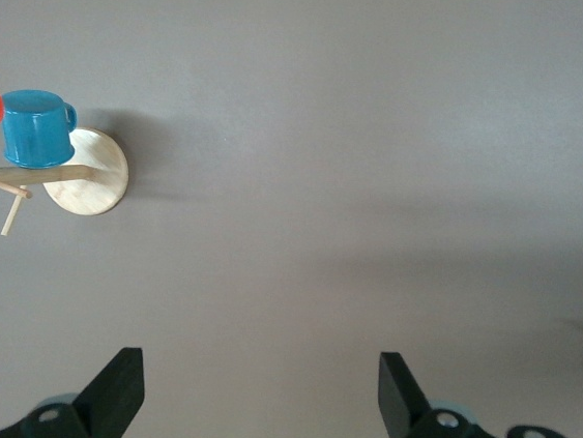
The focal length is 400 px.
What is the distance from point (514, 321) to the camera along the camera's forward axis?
2.061 ft

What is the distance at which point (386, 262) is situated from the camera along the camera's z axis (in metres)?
0.62

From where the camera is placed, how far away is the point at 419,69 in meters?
0.57

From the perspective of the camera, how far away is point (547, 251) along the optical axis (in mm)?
611

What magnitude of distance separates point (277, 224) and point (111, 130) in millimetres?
282

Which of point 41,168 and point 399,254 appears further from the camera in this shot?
point 399,254

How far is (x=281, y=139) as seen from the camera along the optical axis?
1.932 ft

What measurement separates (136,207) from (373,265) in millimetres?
372

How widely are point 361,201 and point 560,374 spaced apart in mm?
429

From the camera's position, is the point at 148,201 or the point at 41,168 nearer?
the point at 41,168

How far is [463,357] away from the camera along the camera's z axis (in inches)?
25.11

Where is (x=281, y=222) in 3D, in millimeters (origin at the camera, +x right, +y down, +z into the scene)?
(-16, 5, 608)

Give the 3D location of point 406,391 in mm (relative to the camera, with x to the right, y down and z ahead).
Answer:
(35, 52, 121)

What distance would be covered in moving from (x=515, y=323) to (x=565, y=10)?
45.9 centimetres

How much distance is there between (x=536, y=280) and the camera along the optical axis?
0.62 meters

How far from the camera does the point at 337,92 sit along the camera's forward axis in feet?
1.90

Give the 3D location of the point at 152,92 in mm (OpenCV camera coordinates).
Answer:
(-202, -183, 580)

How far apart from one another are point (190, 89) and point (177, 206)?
0.566 feet

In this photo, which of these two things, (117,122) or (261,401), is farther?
(261,401)

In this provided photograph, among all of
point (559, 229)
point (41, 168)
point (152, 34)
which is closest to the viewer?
point (41, 168)

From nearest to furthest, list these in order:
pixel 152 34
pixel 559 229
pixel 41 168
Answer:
pixel 41 168
pixel 152 34
pixel 559 229

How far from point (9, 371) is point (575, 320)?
915 millimetres

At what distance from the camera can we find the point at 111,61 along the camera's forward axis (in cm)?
57.4
